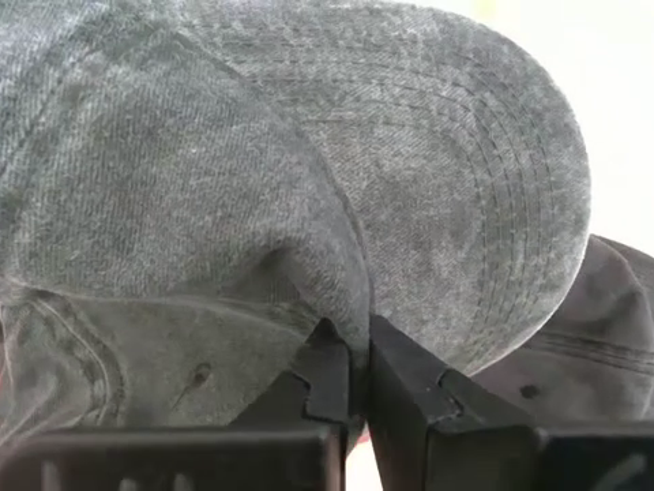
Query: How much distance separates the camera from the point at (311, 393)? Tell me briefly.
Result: Looks like 2.6 inches.
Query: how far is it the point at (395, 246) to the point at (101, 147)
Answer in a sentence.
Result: I get 2.9 inches.
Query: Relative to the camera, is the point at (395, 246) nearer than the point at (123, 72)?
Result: No
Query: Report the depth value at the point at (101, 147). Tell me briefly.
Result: Approximately 3.7 inches.
